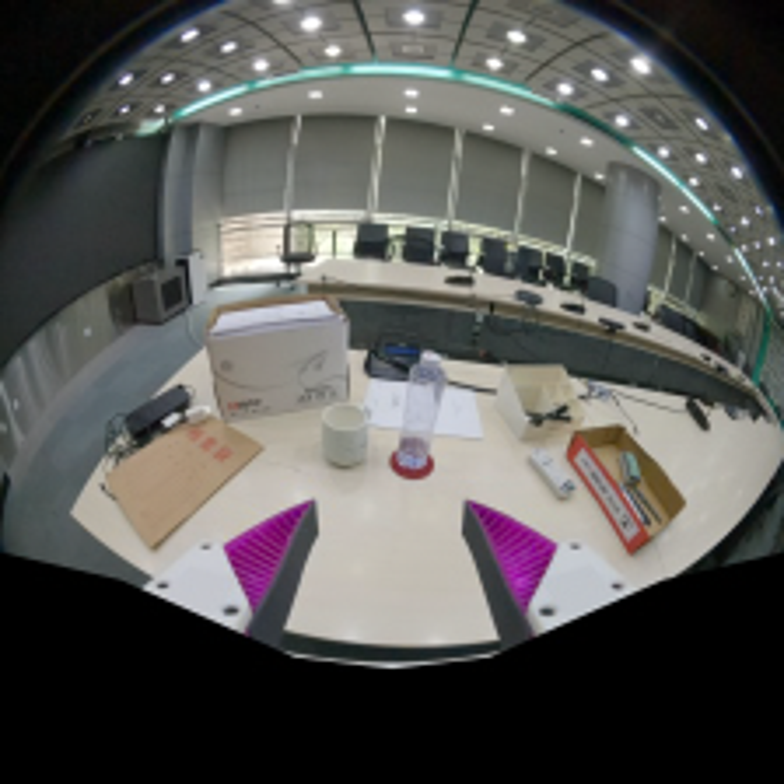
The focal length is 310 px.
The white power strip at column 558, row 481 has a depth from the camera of 56 centimetres.
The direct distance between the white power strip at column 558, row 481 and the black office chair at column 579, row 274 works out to 646 centimetres.
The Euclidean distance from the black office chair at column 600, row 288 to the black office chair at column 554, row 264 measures 263 centimetres.
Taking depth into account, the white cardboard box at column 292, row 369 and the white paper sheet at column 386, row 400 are 26 centimetres apart.
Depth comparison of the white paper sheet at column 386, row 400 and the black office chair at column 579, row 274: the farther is the black office chair.
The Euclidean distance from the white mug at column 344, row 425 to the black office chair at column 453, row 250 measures 504 centimetres.
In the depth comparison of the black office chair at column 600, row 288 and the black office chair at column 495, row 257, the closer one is the black office chair at column 600, row 288.
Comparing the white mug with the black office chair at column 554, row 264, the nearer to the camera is the white mug.
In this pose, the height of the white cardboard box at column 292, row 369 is 20 centimetres.
